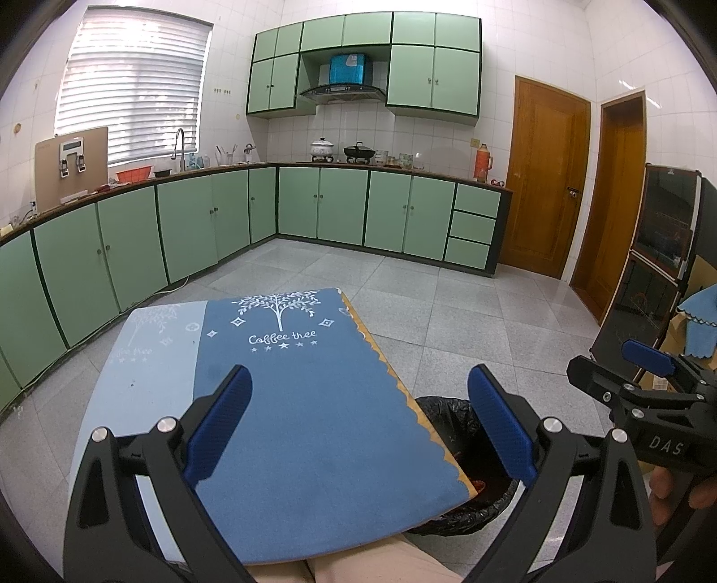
Guess how far the bin @ <448, 417> is from the lens. Roughly is fine. Write numbers in words.

sixty-two centimetres

What's the z-distance of the spot at <174, 231> from the camera? Roughly is fine. Write numbers in words.

one hundred fifty centimetres

Work out how far the table @ <309, 403> is from the camera's viewpoint. Roughly is fine. Write numbers in words.

thirty-eight centimetres

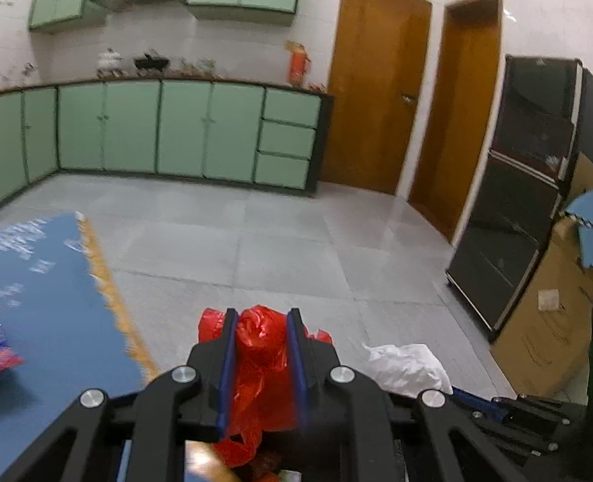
Guess how far the red bag @ <261, 365> is from the lens. Roughly is fine. Write numbers in words.

eleven centimetres

What's the z-distance of the worktop @ <31, 365> from the camera? Roughly is fine. Write numbers in words.

fifteen centimetres

Work out how far the spot at <43, 225> is from the camera's viewpoint. Roughly is fine. Write numbers in words.

thirty-two centimetres

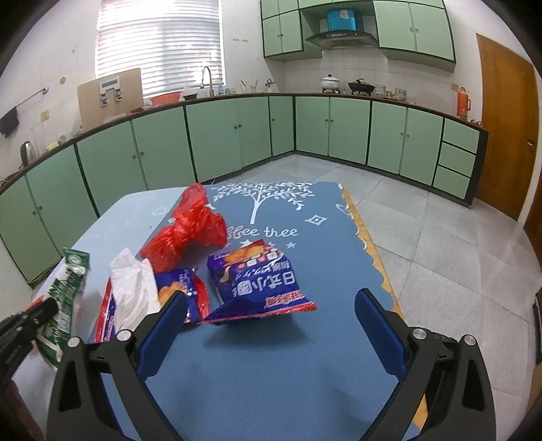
Guess how far the spot at <280, 268> is from the lens. Roughly is fine. Write numbers in words.

seventeen centimetres

What's the z-distance of the blue tree-print cloth @ <271, 356> from the camera? Roughly is fine. Write numbers in words.

fifteen centimetres

Work out how far the spot at <369, 211> is from the camera's viewpoint. Roughly is fine. Write numbers in words.

one hundred thirty centimetres

